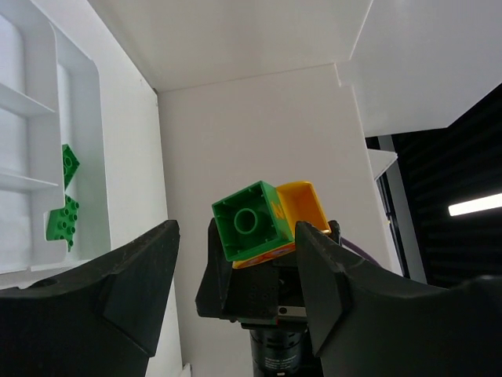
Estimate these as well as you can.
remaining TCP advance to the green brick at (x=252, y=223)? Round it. 0.01 meters.
